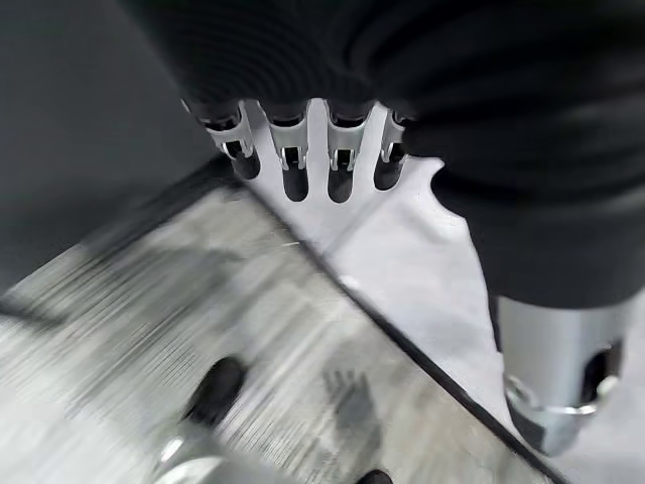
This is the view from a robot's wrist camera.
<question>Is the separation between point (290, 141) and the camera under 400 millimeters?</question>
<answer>Yes.</answer>
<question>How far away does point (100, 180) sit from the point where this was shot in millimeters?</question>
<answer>270 millimeters.</answer>
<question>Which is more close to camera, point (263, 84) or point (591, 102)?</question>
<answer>Point (591, 102).</answer>
